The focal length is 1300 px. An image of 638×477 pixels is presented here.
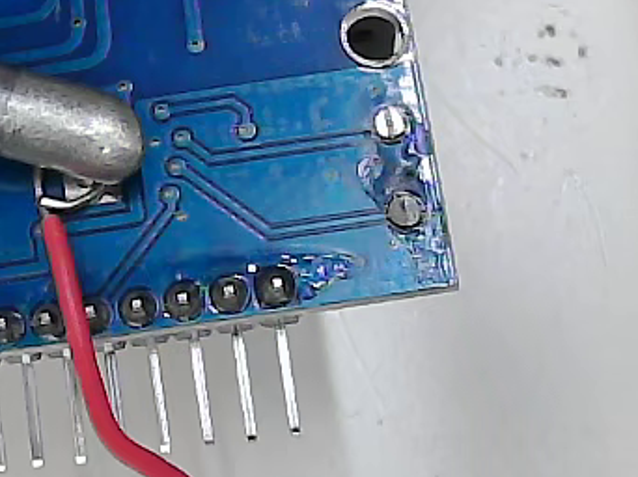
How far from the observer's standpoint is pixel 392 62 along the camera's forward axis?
0.504ft

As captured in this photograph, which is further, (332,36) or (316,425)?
(316,425)

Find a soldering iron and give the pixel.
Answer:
[8,114]

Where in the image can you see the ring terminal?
(71, 194)

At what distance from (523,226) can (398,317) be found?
28mm

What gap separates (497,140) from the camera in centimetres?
23.0

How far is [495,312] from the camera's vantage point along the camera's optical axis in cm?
22.3

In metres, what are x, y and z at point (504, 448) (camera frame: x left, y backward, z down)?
(-0.032, -0.218, 0.036)

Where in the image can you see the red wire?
[83, 332]

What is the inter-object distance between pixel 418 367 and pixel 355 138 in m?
0.079

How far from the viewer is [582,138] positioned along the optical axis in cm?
23.0

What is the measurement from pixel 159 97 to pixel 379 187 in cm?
2.8

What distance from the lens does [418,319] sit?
22.3 cm

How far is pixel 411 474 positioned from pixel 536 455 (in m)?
0.022

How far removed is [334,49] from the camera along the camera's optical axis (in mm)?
154

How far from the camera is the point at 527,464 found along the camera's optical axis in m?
0.217

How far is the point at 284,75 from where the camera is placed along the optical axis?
0.153 metres

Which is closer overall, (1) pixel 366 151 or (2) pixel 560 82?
(1) pixel 366 151

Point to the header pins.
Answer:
[161, 401]

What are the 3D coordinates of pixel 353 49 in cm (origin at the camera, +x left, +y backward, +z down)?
(-0.4, -15.5, -2.3)
